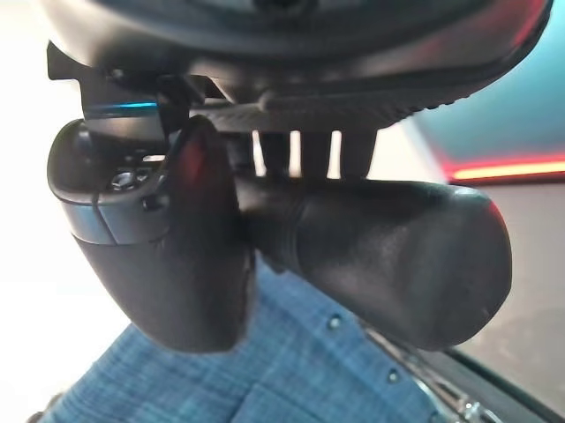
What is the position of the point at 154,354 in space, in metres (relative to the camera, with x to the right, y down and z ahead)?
(-0.071, 0.076, 0.149)

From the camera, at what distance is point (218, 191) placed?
73 millimetres

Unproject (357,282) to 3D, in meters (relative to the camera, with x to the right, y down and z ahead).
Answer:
(0.018, 0.015, 0.065)

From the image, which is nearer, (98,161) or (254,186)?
(98,161)

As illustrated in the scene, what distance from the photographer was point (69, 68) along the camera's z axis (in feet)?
0.18

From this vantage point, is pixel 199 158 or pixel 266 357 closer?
pixel 199 158

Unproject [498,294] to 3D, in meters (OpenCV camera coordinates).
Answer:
(0.053, 0.019, 0.066)

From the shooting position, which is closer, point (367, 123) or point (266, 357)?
point (367, 123)

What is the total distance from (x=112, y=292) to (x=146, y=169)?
3.8cm

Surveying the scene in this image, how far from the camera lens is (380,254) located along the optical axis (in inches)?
2.37

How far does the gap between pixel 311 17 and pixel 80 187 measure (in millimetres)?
55

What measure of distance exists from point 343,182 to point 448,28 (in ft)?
0.13

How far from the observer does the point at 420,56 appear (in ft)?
0.15

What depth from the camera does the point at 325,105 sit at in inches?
2.28

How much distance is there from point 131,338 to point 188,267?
0.11 meters

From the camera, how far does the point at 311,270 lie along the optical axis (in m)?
0.07

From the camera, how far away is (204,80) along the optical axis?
0.205ft

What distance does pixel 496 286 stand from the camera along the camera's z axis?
0.07 metres

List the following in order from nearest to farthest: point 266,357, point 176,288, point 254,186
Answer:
point 176,288 < point 254,186 < point 266,357

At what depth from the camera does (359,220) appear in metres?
0.07

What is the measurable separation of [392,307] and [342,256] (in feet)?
0.05

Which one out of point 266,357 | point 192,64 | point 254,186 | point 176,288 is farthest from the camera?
point 266,357
